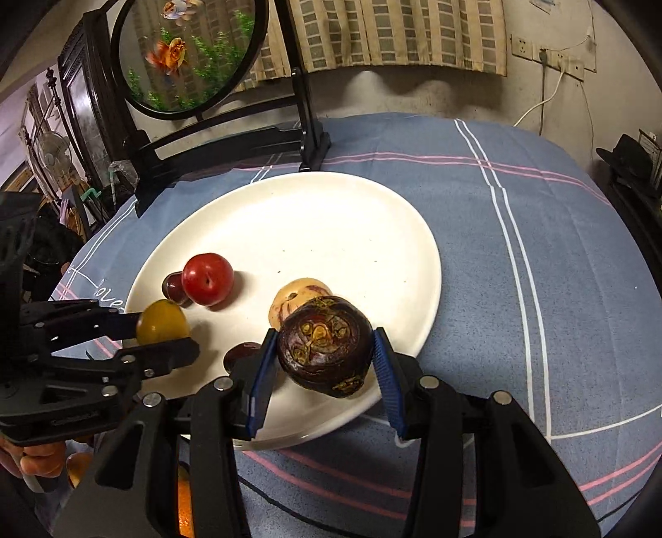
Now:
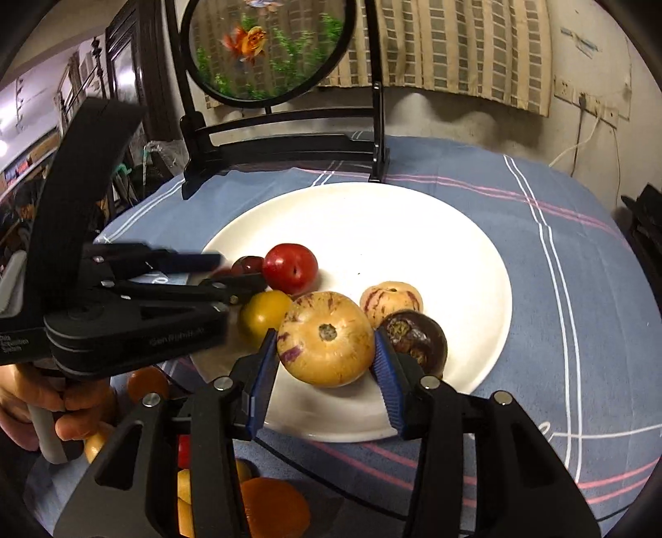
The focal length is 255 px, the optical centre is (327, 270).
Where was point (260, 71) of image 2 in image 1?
[191, 80]
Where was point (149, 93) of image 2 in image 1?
[105, 114]
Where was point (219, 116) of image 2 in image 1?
[176, 124]
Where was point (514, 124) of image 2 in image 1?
[472, 88]
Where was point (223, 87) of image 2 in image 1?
[156, 103]
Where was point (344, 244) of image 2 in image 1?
[268, 242]
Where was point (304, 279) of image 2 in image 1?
[217, 288]
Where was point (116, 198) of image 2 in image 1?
[92, 221]
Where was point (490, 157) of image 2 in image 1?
[439, 123]
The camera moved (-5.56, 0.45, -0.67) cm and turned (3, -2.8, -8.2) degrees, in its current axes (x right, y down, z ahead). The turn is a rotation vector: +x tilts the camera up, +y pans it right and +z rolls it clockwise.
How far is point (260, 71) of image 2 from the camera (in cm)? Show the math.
Match in image 1: (191, 80)
Lens distortion: too large to triangulate
Depth by eye ≈ 28.3 cm
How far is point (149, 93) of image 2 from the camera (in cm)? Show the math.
Match in image 1: (105, 114)
Lens distortion: too large to triangulate
Depth by eye ≈ 87.6 cm
